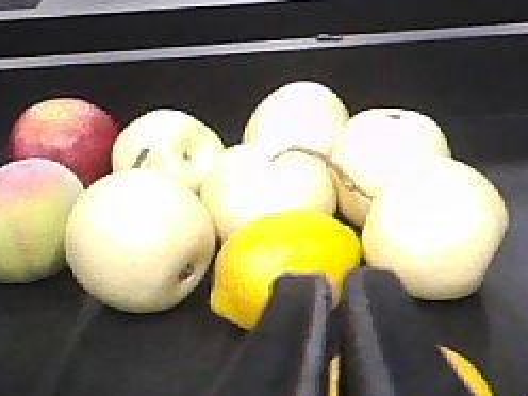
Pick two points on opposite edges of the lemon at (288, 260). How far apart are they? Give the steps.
Real span ~ 8.5 cm
Edge pixels: (213, 287), (356, 236)
Apparent span = sqrt((356 - 213)**2 + (287 - 236)**2) = 152 px
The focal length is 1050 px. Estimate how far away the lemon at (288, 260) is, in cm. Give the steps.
Depth = focal length * real span / apparent span = 1050 * 8.5 / 152 = 58.7 cm
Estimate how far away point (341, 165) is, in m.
0.665
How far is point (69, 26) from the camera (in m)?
0.921
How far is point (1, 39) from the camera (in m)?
0.924
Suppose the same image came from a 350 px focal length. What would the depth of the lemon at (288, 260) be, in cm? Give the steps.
Depth = focal length * real span / apparent span = 350 * 8.5 / 152 = 19.6 cm
